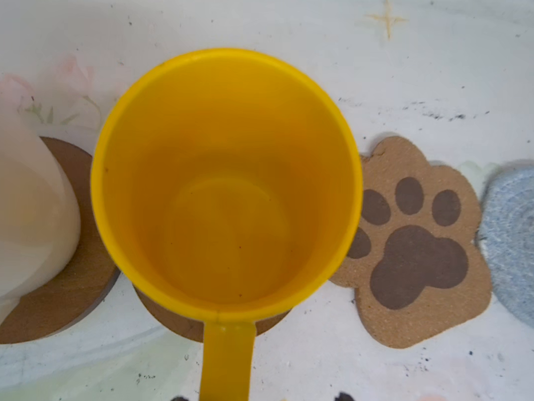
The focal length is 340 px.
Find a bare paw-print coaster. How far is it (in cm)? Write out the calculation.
Position in the image: (415, 271)
Endpoints: (394, 347), (444, 166)
Span in the image = √((444 - 394)² + (347 - 166)²) = 188 px
Real span ≈ 11.8 cm
Depth = focal length × real span / span in the image = 340 × 11.8 / 188 = 21.3 cm
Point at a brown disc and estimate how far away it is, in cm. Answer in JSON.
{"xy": [67, 298], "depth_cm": 18.0}
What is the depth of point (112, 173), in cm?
10.2
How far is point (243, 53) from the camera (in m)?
0.109
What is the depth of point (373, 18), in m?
0.259
